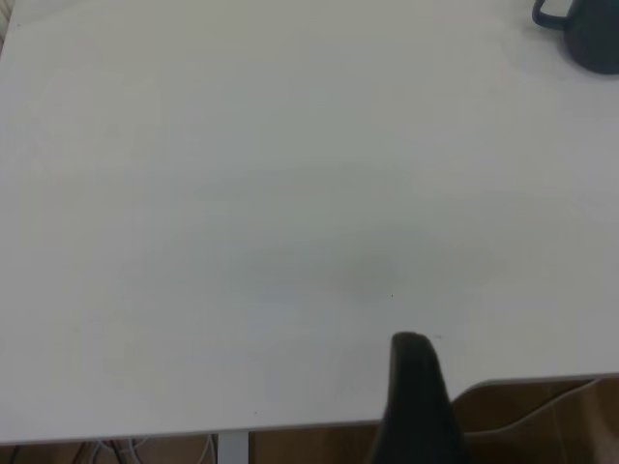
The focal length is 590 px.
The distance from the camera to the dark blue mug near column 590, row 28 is 53.7 cm.
